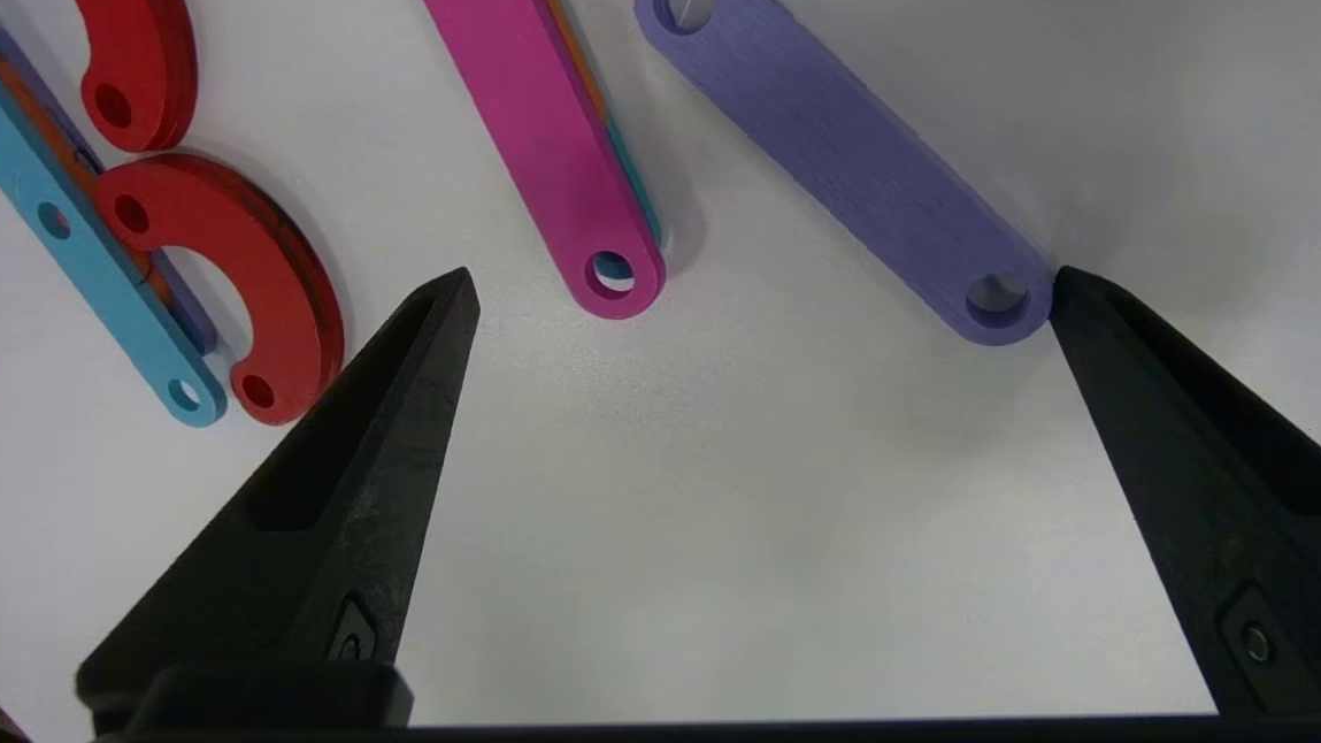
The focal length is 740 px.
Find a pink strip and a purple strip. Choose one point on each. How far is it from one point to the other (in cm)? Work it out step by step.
Pink strip: at (523, 100), depth ≈ 12.9 cm
Purple strip: at (842, 146), depth ≈ 12.3 cm
Difference across the image ≈ 5.5 cm
Depth difference = 12.9 − 12.3 = 0.6 cm
Distance = √(difference across the image² + depth difference²) = √(5.5² + 0.6²) = 5.5 cm
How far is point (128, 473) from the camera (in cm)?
23.4
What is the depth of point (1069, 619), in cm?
15.3
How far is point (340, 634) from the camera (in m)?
0.074
